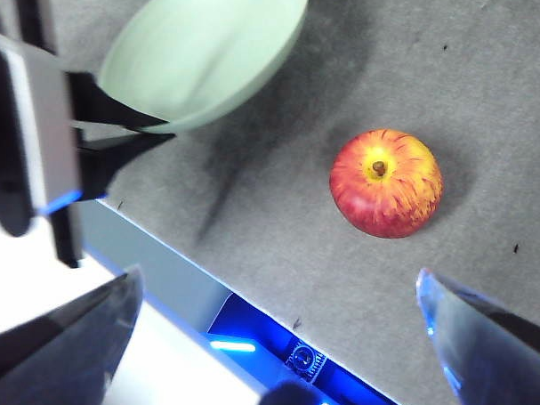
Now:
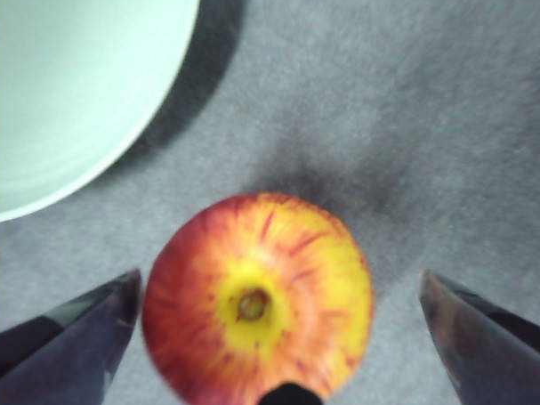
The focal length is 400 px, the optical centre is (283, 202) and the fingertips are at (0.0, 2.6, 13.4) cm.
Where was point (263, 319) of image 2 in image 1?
[384, 173]
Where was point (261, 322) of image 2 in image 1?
[383, 175]
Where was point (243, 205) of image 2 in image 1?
[373, 131]
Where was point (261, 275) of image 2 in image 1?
[381, 154]
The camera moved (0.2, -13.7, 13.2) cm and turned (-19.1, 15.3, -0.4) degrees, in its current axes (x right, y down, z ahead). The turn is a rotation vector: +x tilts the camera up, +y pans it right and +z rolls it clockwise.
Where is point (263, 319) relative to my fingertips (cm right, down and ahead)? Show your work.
Same point in image 1: (384, 173)
Lens distortion: small
Without the rotation = (384, 173) rotated by (19.1, -15.3, 0.4) degrees = (279, 33)
Disparity in y = 33 − 319 = -286 px
Pixels from centre = 33 − 202 = -169 px
Depth = (focal length × move down − pixels from centre × move ahead) ÷ disparity = (400 × (-13.7) − (-169) × 13.2) ÷ (-286) = (-5480 − (-2230.8)) ÷ (-286) = -3249.2 ÷ (-286) = 11.4 cm
Right of the camera = (x − centre x) × depth ÷ focal length = (263 − 283) × 11.4 ÷ 400 = -0.6 cm
Down from the camera = (y − centre y) × depth ÷ focal length = (319 − 202) × 11.4 ÷ 400 = 3.3 cm
Offset = (right, down, depth) − fingertips = (-0.6, 3.3, 11.4) − (0.0, 2.6, 13.4) = (-0.6, 0.7, -2.0) cm
Between the fingers? yes
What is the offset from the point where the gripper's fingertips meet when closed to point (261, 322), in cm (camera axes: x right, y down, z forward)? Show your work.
Same point in image 1: (383, 175)
Lens distortion: small
Without the rotation = (383, 175) rotated by (19.1, -15.3, 0.4) degrees = (277, 35)
Disparity in y = 35 − 322 = -287 px
Pixels from centre = 35 − 202 = -167 px
Depth = (focal length × move down − pixels from centre × move ahead) ÷ disparity = (400 × (-13.7) − (-167) × 13.2) ÷ (-287) = (-5480 − (-2204.4)) ÷ (-287) = -3275.6 ÷ (-287) = 11.4 cm
Right of the camera = (x − centre x) × depth ÷ focal length = (261 − 283) × 11.4 ÷ 400 = -0.6 cm
Down from the camera = (y − centre y) × depth ÷ focal length = (322 − 202) × 11.4 ÷ 400 = 3.4 cm
Offset = (right, down, depth) − fingertips = (-0.6, 3.4, 11.4) − (0.0, 2.6, 13.4) = (-0.6, 0.8, -2.0) cm
Between the fingers? yes
